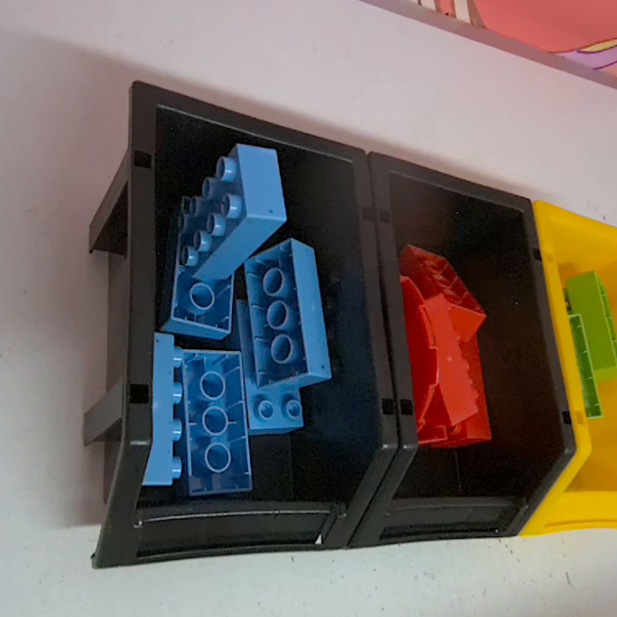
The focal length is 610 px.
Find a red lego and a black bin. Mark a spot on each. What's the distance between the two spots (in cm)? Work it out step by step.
Red lego: pixel (446, 315), depth ≈ 31.3 cm
Black bin: pixel (320, 469), depth ≈ 29.5 cm
Offset in the image plane ≈ 9.8 cm
Depth offset = 31.3 − 29.5 = 1.8 cm
Total distance = √(offset in the image plane² + depth offset²) = √(9.8² + 1.8²) = 10.0 cm
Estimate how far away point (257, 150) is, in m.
0.259
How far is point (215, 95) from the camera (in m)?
0.369
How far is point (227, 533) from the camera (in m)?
0.261
